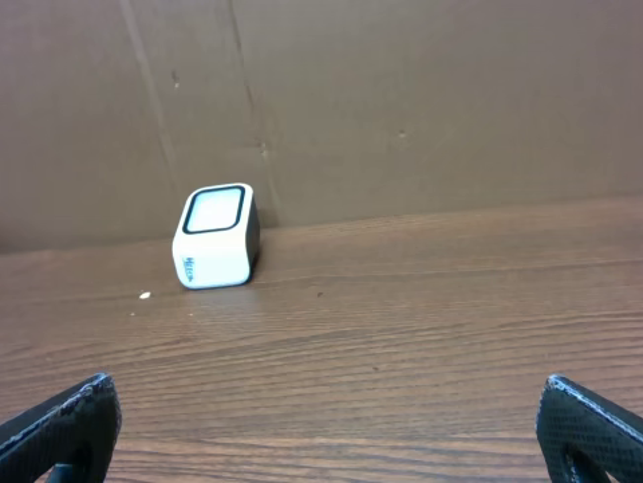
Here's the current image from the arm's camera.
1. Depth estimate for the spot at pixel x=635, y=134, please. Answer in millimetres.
544
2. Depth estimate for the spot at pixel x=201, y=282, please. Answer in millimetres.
523
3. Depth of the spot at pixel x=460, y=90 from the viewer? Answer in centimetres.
54.8
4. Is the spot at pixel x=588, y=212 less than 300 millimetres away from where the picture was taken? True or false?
false
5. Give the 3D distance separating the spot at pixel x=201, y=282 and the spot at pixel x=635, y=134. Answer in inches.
22.6
